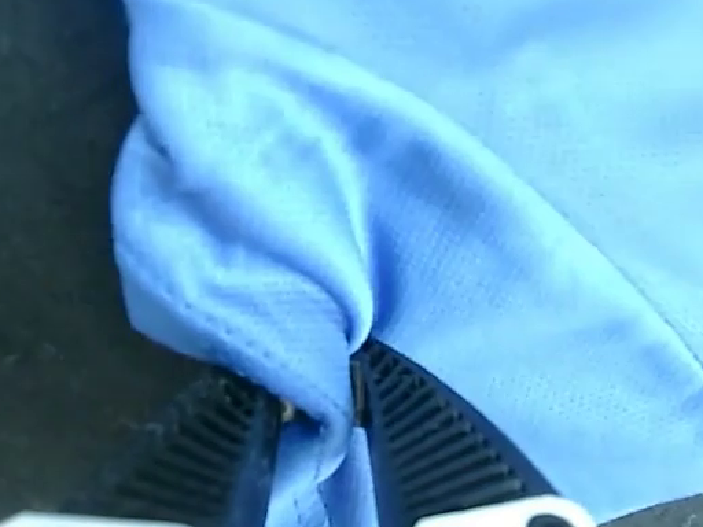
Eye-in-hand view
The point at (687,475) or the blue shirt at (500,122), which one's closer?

blue shirt at (500,122)

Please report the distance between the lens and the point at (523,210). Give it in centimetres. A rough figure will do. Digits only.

11

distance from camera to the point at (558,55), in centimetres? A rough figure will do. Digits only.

10

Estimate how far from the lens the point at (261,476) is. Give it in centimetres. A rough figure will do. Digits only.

10

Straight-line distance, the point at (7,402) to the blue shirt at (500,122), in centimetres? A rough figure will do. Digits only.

11

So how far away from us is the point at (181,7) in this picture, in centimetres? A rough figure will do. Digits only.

9

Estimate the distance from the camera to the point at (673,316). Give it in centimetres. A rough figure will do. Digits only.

12

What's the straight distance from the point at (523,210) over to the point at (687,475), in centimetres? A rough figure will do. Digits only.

7

